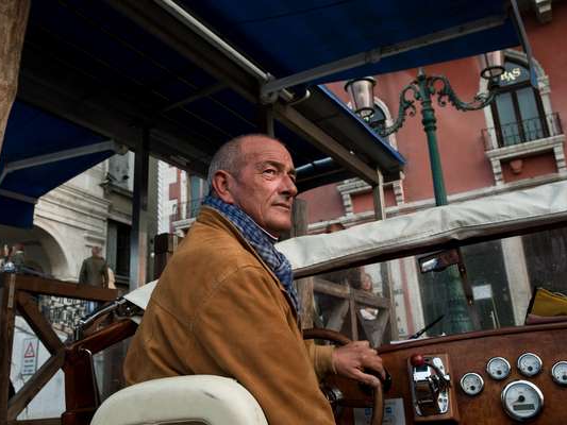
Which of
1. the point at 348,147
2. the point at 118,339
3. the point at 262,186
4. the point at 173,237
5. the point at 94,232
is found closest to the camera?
the point at 262,186

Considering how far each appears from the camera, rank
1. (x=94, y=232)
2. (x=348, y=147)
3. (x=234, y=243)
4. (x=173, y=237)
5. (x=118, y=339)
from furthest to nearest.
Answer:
(x=94, y=232) → (x=348, y=147) → (x=173, y=237) → (x=118, y=339) → (x=234, y=243)

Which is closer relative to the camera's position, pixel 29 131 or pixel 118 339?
pixel 118 339

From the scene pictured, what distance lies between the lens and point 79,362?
2.40 metres

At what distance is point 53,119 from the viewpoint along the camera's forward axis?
6.23 m

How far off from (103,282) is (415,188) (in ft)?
28.4

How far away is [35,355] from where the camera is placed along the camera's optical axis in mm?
13117

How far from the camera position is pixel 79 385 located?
94.0 inches

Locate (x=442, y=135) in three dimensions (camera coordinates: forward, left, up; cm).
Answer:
(1509, -454, 221)

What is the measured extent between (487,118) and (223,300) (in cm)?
1485

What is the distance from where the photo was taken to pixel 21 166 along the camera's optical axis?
6.99 metres

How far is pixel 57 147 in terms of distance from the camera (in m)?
6.95

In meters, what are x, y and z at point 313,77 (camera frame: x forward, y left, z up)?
(5.06, -0.29, 1.31)

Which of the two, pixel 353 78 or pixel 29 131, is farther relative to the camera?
pixel 29 131

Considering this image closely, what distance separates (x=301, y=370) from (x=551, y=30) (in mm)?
16501

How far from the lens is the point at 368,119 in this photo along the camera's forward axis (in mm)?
8319

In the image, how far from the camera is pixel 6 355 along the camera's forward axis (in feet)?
15.0

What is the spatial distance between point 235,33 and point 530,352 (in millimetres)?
3681

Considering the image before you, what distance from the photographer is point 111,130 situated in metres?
6.14

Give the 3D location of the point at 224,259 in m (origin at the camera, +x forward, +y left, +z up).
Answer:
(1.43, 0.16, -0.13)

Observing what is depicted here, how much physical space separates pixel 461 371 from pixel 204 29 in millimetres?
3499

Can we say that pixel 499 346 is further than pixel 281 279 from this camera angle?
Yes

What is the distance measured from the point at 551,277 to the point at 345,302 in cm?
107
